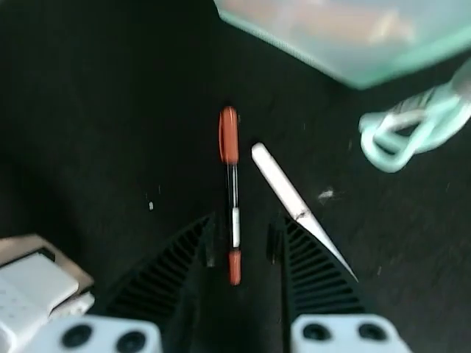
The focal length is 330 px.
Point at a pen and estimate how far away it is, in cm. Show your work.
Location: (228, 115)
Endpoints: (227, 106), (232, 284)
Size in pixels = √((232 - 227)² + (284 - 106)²) = 178 px
Physical size ≈ 15.1 cm
Distance from the camera = focal length × physical size / size in pixels = 330 × 15.1 / 178 = 28.0 cm
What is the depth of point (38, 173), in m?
0.281
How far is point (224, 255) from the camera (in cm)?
28.5
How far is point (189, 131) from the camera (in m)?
0.279
